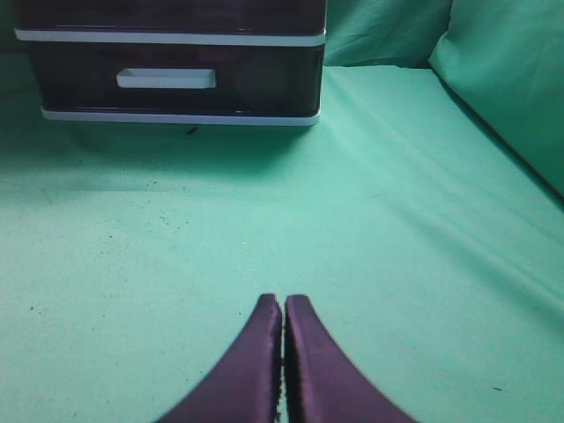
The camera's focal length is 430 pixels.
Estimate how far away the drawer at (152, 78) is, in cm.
36.8
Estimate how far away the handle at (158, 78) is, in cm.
35.5
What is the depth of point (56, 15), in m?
0.342
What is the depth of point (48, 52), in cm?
35.8
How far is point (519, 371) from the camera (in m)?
0.217
